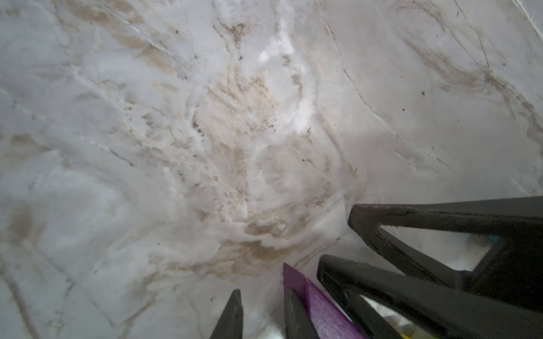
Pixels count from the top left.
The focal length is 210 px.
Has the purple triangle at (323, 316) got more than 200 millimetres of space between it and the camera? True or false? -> False
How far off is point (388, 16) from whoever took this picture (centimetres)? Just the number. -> 16.3
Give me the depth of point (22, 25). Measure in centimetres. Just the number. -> 9.8
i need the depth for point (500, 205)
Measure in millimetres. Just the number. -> 91
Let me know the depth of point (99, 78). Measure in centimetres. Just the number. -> 10.3
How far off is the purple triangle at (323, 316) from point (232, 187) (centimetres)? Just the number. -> 6.9
